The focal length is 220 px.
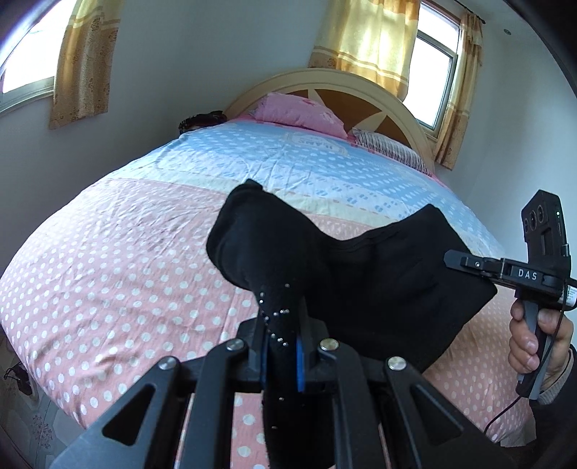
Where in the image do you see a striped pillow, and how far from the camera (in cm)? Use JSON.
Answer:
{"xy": [390, 148], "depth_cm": 135.1}

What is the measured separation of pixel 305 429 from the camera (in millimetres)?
74

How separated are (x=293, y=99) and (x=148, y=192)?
1.260 m

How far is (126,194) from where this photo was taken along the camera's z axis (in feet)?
1.114

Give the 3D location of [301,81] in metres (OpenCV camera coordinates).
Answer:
(0.159, -1.313, 1.401)

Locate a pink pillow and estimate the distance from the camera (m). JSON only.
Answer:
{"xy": [299, 112], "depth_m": 1.206}

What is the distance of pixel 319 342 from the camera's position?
7.9 cm

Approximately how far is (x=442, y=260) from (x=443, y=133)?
2053 millimetres

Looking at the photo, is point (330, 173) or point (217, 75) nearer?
point (330, 173)

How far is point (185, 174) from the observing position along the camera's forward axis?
0.444 m

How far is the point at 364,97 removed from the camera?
1.401m

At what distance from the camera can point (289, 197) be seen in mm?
447

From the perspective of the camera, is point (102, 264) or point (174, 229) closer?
point (102, 264)

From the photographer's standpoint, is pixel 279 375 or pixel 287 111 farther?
pixel 287 111

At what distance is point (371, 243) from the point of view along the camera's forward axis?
18.6cm

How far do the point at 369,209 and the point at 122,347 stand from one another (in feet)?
1.710

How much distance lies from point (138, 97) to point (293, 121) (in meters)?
1.103

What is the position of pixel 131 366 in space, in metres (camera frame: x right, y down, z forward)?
(-0.135, 0.108, 0.142)

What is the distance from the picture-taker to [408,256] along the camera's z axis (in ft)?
0.615

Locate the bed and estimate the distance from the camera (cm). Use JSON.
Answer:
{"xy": [126, 260], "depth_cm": 22.7}
